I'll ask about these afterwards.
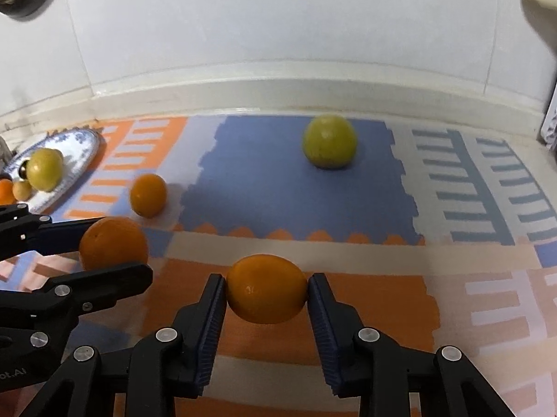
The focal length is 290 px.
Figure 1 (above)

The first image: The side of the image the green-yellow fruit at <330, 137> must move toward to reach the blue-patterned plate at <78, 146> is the left.
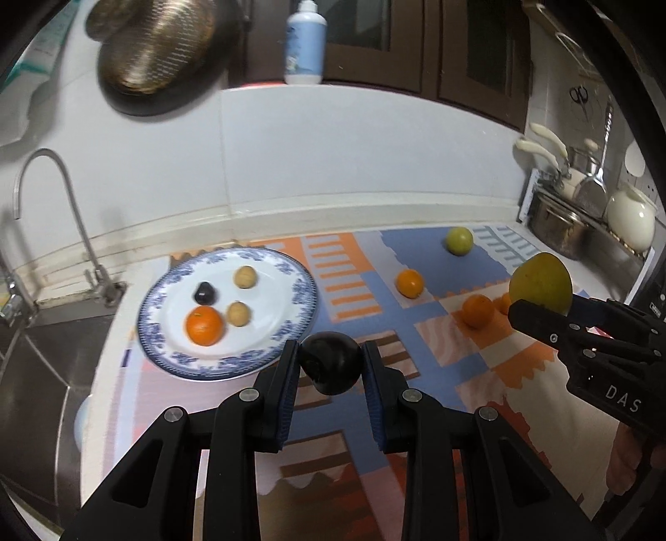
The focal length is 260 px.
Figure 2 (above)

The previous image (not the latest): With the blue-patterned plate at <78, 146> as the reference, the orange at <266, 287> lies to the right in the picture.
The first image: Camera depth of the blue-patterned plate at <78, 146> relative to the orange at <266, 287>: farther.
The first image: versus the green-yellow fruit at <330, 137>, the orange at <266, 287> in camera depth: closer
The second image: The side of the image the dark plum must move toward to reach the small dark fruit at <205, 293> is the left.
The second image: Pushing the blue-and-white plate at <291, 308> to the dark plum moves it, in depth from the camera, closer
